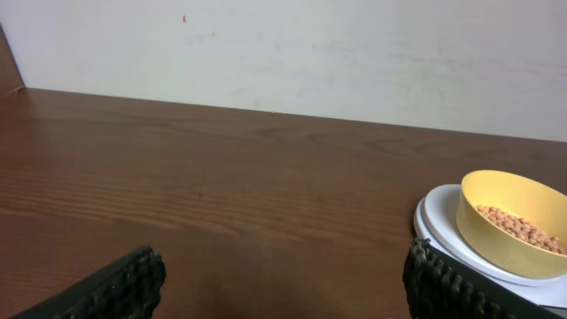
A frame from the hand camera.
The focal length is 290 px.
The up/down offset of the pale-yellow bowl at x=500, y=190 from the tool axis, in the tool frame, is 10 centimetres down.
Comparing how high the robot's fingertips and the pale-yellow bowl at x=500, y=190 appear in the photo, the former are lower.
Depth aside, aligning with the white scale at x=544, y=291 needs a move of 24 centimetres right and 15 centimetres down.
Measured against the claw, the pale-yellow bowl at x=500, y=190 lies right.
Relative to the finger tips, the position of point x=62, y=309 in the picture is lower.
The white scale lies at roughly 26 centimetres from the camera.
